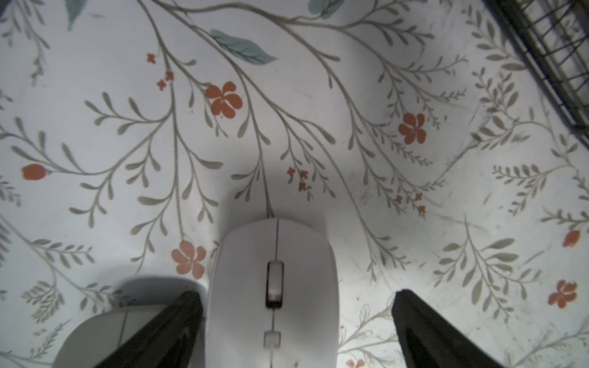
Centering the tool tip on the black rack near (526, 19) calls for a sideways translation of four inches right.
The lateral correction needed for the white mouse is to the left.
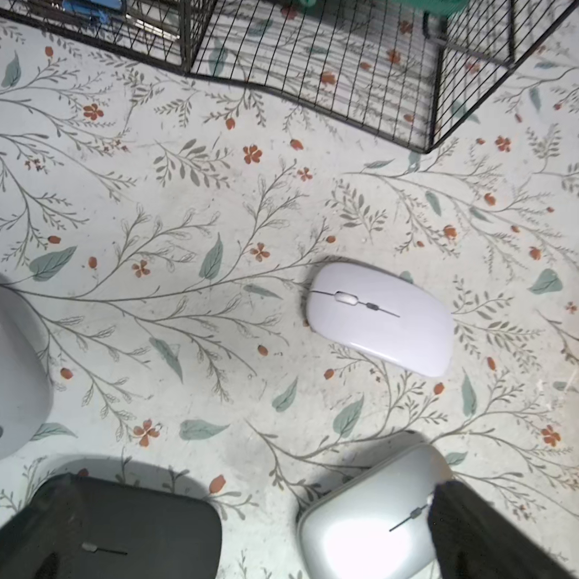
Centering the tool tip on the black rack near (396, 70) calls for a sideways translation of five inches right.
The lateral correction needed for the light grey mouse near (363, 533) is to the right.
